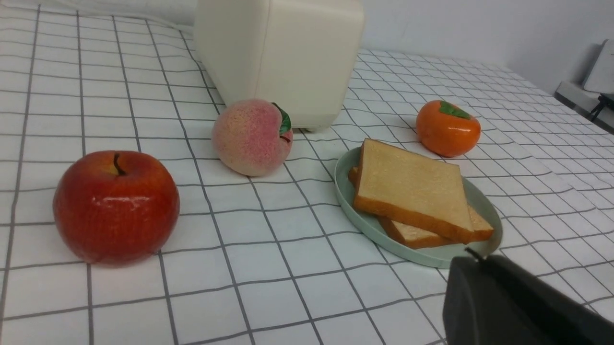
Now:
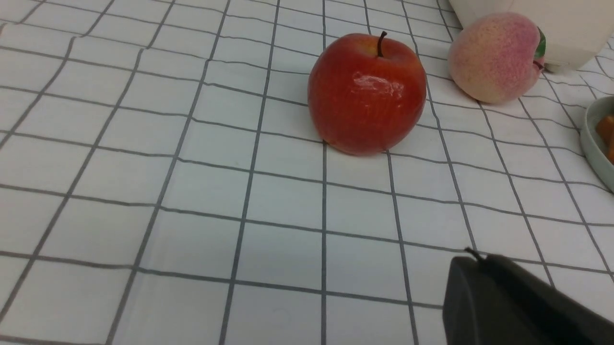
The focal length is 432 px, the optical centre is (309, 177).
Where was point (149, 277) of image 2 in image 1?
out of view
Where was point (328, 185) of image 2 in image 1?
[94, 308]
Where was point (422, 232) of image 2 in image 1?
[198, 328]
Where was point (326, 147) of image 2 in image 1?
[90, 266]
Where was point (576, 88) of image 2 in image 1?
[332, 142]
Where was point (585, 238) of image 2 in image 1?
[345, 284]
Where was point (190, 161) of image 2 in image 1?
out of view
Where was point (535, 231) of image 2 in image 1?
[303, 290]
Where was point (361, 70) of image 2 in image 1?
[99, 195]
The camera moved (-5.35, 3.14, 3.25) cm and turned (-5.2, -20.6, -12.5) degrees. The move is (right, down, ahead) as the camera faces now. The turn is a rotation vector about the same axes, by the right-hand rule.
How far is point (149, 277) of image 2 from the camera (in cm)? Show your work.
Same point in image 1: out of view, so can't triangulate
Estimated depth ≈ 20.5 cm
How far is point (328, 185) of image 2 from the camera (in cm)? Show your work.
Same point in image 1: (94, 308)
Lens distortion: small
Corrected for the turn = (94, 308) rotated by (5.2, 20.6, 12.5) degrees = (250, 227)
Shift in x = 250 − 328 = -78 px
Pixels from centre = 250 − 309 = -59 px
Depth = (focal length × move right − pixels from centre × move ahead) ÷ shift = (432 × (-5.35) − (-59) × 3.25) ÷ (-78) = (-2311.2 − (-191.75)) ÷ (-78) = -2119.45 ÷ (-78) = 27.2 cm
